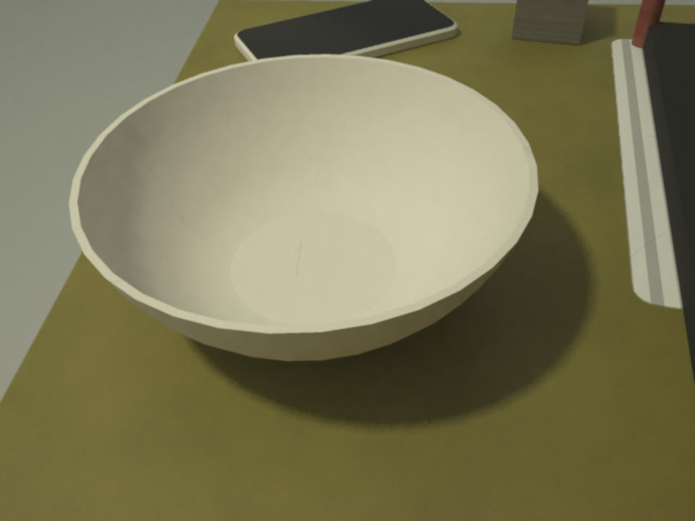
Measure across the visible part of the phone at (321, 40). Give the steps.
Actual span: about 14.1 cm
Opposite edges: (246, 57), (442, 13)
Span in the image = sqrt((442 - 246)^2 + (57 - 13)^2) = 201 px
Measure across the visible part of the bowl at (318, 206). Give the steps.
Actual span: about 16.6 cm
Opposite edges: (70, 215), (535, 200)
Span in the image = sqrt((535 - 70)^2 + (215 - 200)^2) = 465 px
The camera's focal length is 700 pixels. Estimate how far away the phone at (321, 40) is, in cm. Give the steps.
Depth = focal length * actual span / span in the image = 700 * 14.1 / 201 = 49.1 cm
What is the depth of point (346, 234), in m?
0.322
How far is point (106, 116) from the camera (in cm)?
190.7
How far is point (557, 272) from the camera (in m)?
0.306
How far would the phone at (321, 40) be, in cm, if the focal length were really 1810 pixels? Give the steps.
Depth = focal length * actual span / span in the image = 1810 * 14.1 / 201 = 127.0 cm
